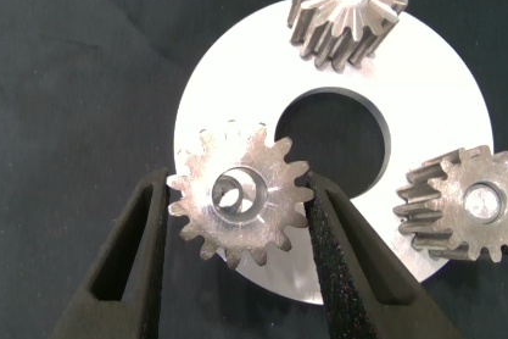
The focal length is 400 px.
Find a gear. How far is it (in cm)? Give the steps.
Location: (467, 210)
Edges: (467, 259), (472, 149)
Apparent size = √((472 - 467)² + (259 - 149)²) = 110 px
True size ≈ 4.1 cm
Distance = focal length · true size / apparent size = 400 · 4.1 / 110 = 14.9 cm
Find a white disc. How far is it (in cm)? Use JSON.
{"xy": [413, 84], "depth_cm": 17.4}
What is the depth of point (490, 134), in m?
0.170
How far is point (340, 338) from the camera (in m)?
0.091
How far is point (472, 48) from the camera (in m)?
0.184
